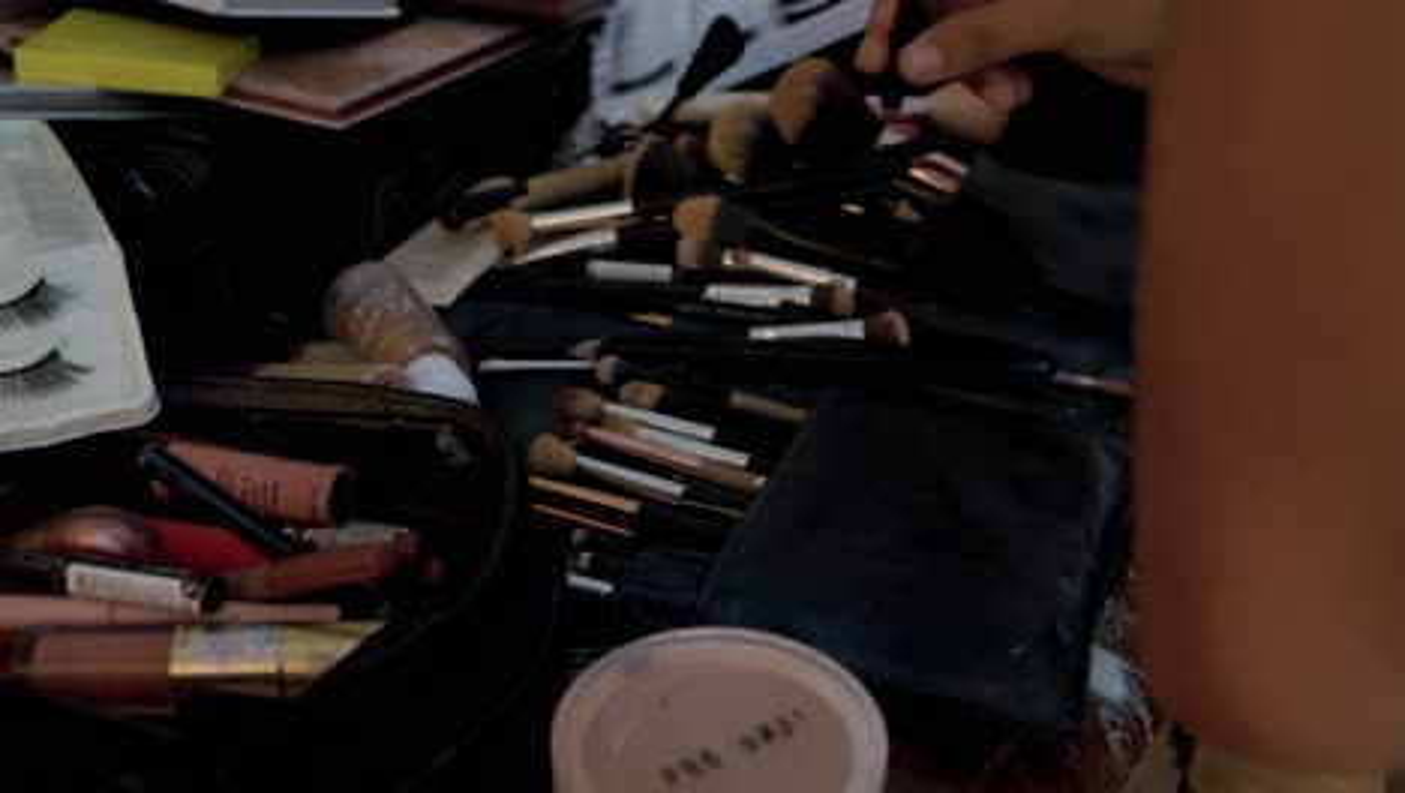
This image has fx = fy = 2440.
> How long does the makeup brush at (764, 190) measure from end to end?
About 16.5 cm, I think.
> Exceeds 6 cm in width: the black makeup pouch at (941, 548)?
yep
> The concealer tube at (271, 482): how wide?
Maybe 1.7 cm.
